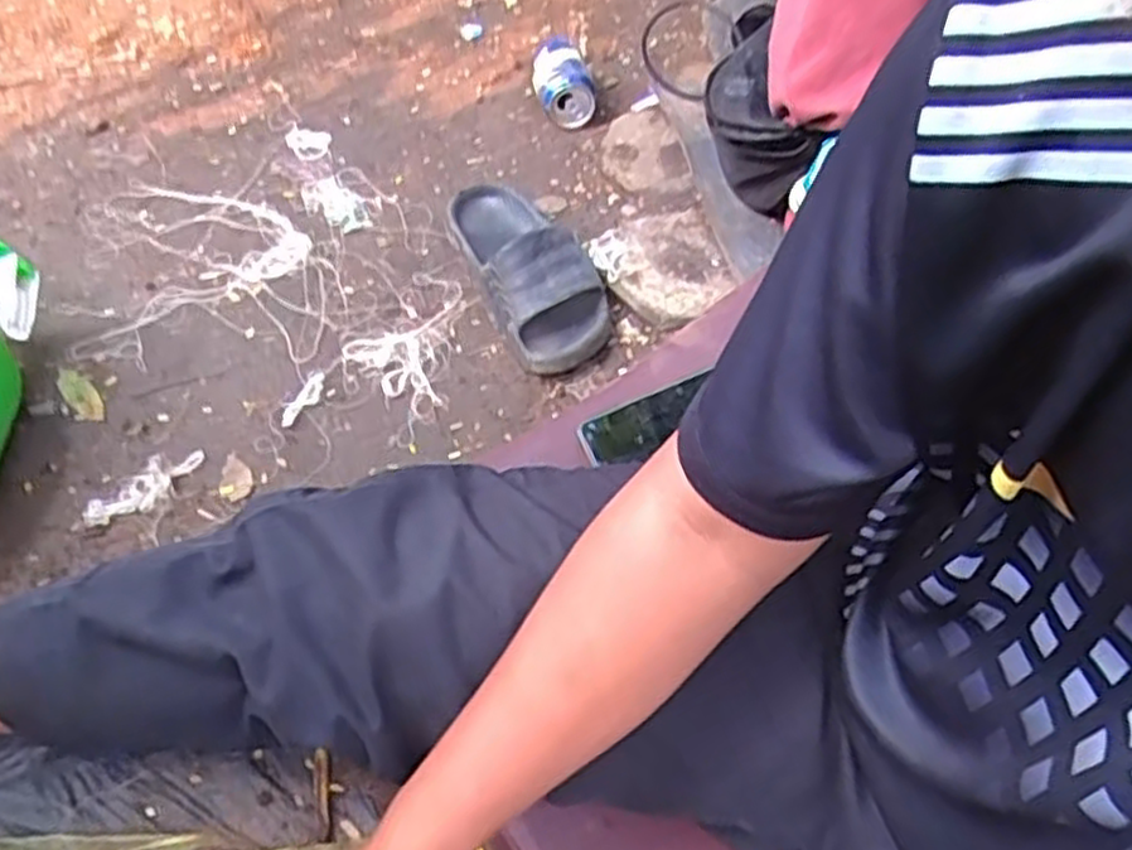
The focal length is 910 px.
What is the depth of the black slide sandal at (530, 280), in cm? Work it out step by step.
Endpoints: (479, 184), (573, 370)
Real span ≈ 20.9 cm
Span in the image = √((573 − 479)² + (370 − 184)²) = 208 px
Depth = focal length × real span ÷ span in the image = 910 × 20.9 ÷ 208 = 91.4 cm
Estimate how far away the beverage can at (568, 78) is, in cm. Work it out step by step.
Endpoints: (544, 41), (586, 126)
Real span ≈ 11.3 cm
Span in the image = √((586 − 544)² + (126 − 41)²) = 95 px
Depth = focal length × real span ÷ span in the image = 910 × 11.3 ÷ 95 = 108.2 cm
